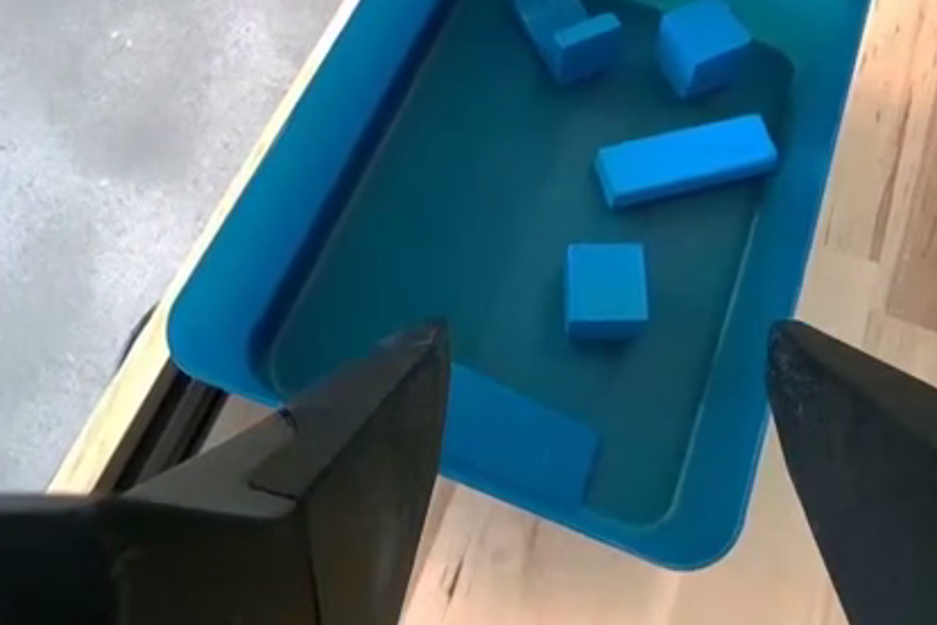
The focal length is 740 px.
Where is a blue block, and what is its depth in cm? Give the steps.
Position in the image: (682, 161)
Edges: (601, 180), (770, 139)
Span in pixels = √((770 − 601)² + (180 − 139)²) = 174 px
Real span ≈ 7.6 cm
Distance = focal length × real span ÷ span in pixels = 740 × 7.6 ÷ 174 = 32.3 cm
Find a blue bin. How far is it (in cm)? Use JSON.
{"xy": [417, 207], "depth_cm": 31.6}
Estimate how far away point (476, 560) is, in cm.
26.4
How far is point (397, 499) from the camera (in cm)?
8.0
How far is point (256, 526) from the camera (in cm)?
5.1
